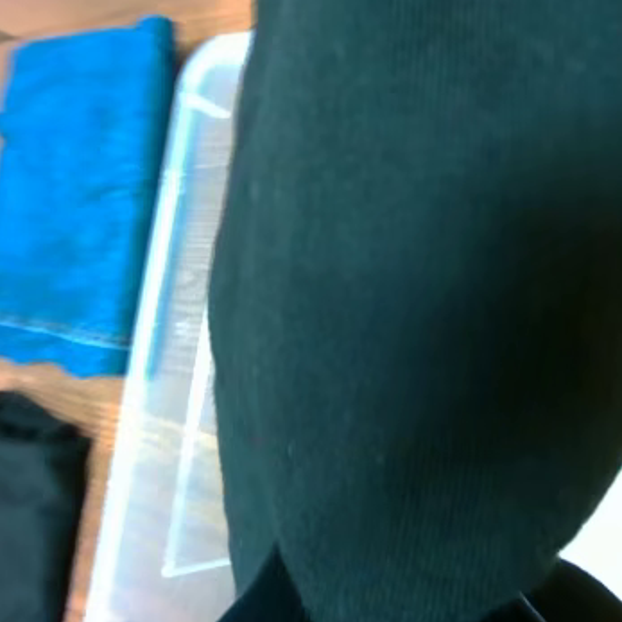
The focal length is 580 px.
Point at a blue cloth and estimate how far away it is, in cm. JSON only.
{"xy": [47, 311], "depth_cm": 47.7}
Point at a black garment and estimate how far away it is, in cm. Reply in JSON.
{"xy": [18, 452], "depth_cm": 48.3}
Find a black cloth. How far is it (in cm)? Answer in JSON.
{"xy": [445, 282], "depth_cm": 7.4}
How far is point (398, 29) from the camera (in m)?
0.07
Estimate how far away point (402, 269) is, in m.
0.07
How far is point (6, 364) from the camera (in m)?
0.60
